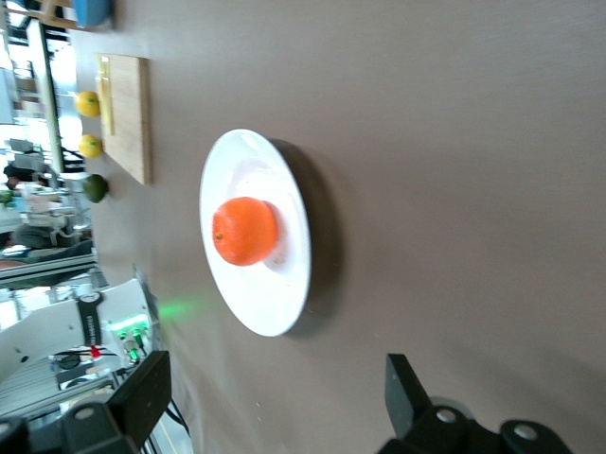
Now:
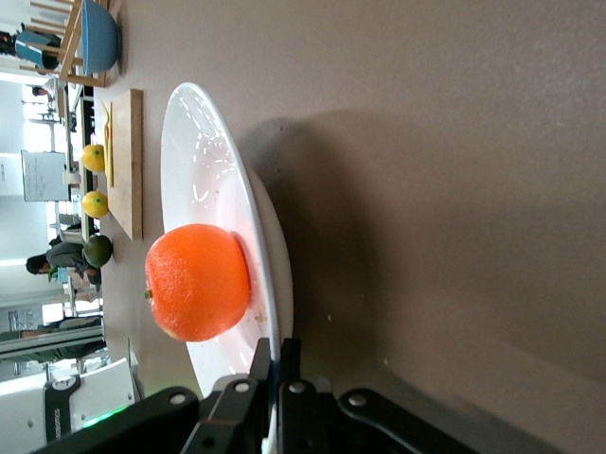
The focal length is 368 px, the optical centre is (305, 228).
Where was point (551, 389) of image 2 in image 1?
[393, 269]
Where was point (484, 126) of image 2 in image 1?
[378, 166]
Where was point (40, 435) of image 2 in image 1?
[79, 335]
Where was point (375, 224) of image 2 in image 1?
[333, 200]
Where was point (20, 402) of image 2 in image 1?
[60, 311]
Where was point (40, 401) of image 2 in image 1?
[75, 310]
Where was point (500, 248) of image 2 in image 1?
[381, 217]
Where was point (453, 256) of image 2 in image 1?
[365, 219]
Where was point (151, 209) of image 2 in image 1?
[162, 162]
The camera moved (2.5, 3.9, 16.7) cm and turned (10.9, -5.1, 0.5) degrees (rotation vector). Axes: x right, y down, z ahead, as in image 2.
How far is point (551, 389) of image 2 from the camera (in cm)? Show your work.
Same point in image 1: (393, 269)
Lens distortion: small
With the camera's turn undone = (393, 269) rotated by (-10.9, 5.1, -0.5) degrees = (434, 343)
Parallax in x = 434 - 551 = -117 px
Pixels from centre = 434 - 305 = 129 px
Depth = (focal length * move right - pixels from centre * move ahead) / parallax = (368 * 2.5 - 129 * 16.7) / (-117) = (920 - 2154.3) / (-117) = -1234.3 / (-117) = 10.5 cm
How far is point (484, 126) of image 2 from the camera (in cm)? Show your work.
Same point in image 1: (378, 166)
Lens distortion: small
With the camera's turn undone = (378, 166) rotated by (-10.9, 5.1, -0.5) degrees = (411, 235)
Parallax in y = 235 - 126 = 109 px
Pixels from centre = 235 - 228 = 7 px
Depth = (focal length * move down - pixels from centre * move ahead) / parallax = (368 * 3.9 - 7 * 16.7) / 109 = (1435.2 - 116.9) / 109 = 1318.3 / 109 = 12.1 cm
